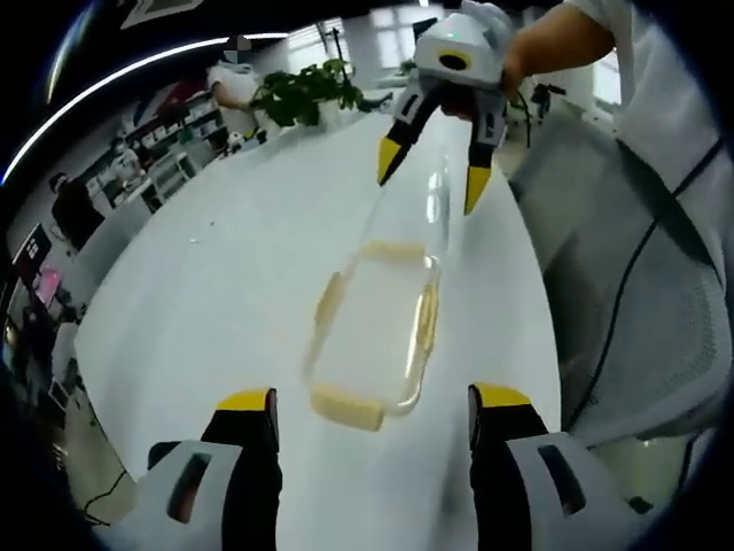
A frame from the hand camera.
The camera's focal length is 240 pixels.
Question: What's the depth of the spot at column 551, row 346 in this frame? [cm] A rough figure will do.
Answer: 18 cm.

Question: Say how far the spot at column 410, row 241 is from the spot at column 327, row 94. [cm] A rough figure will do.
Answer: 71 cm.

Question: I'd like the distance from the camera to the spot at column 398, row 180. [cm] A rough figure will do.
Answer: 41 cm.

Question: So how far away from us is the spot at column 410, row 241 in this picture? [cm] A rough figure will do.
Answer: 30 cm.

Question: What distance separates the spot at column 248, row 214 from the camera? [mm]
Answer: 431 mm.

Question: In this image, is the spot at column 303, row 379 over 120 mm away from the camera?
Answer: Yes.

